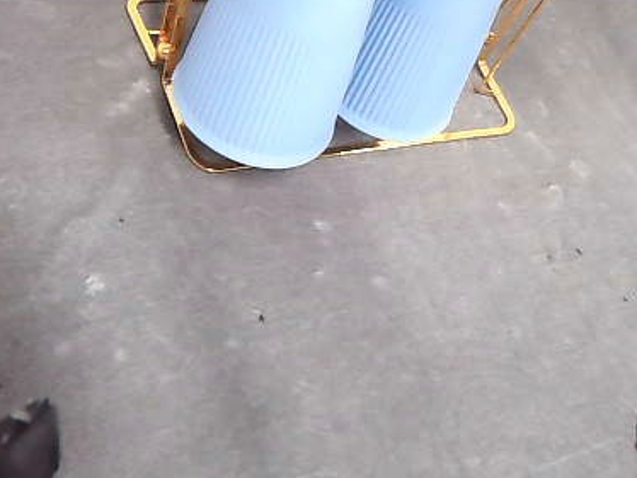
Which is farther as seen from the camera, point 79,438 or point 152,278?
point 152,278

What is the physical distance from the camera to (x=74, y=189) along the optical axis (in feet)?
1.251

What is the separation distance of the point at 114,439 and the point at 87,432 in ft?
0.037

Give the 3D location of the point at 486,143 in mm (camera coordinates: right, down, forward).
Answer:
(109, -62, 499)

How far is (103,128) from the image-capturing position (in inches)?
15.97

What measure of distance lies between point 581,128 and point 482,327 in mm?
200

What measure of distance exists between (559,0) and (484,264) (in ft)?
0.939

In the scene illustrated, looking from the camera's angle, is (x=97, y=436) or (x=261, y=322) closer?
(x=97, y=436)

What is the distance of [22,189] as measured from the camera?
0.372 m

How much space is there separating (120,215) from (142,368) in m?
0.080

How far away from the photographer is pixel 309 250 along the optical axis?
409 mm

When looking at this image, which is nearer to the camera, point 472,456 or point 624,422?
point 472,456

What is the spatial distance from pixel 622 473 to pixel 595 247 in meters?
0.144

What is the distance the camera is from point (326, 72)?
337mm

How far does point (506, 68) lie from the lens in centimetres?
54.7

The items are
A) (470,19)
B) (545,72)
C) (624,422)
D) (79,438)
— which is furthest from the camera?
(545,72)

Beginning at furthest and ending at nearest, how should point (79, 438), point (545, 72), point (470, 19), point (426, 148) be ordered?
point (545, 72) → point (426, 148) → point (470, 19) → point (79, 438)

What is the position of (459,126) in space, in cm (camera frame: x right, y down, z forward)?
(9.1, -7.3, 49.9)

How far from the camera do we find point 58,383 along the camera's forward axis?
33.1 cm

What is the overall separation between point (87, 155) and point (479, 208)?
8.95 inches

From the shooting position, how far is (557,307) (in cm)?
44.6

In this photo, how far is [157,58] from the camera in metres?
0.435

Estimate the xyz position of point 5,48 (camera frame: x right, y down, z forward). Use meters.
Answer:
(-0.163, -0.100, 0.412)
